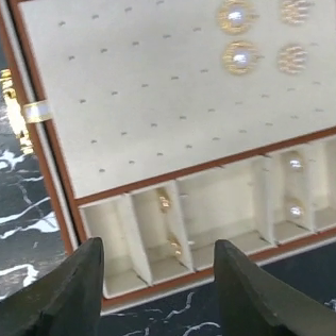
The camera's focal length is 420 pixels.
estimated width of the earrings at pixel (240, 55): 17 mm
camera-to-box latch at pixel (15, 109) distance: 190 mm
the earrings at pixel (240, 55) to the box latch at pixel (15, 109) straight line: 108 mm
